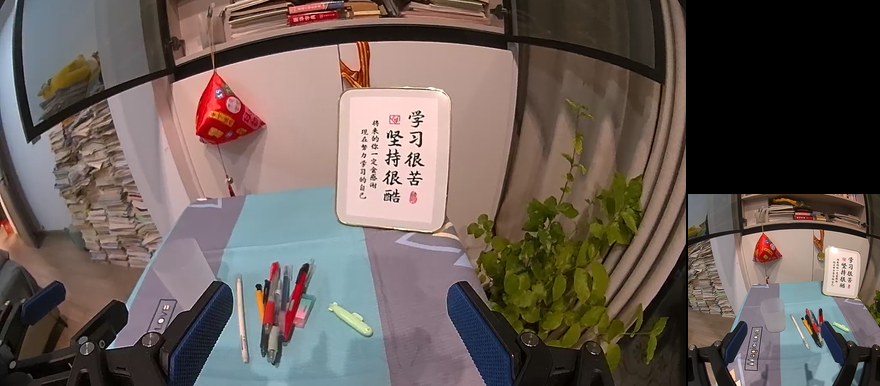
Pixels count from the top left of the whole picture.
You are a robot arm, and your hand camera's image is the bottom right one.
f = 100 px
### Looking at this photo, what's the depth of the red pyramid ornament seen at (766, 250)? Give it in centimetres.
roughly 57.0 centimetres

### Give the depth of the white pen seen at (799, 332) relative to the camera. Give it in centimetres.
roughly 30.8 centimetres

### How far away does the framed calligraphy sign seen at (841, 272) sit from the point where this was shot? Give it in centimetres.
roughly 42.9 centimetres

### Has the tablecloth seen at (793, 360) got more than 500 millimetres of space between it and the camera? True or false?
false

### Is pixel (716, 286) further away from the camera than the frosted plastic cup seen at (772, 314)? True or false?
true

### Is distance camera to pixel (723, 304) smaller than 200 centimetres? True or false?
true

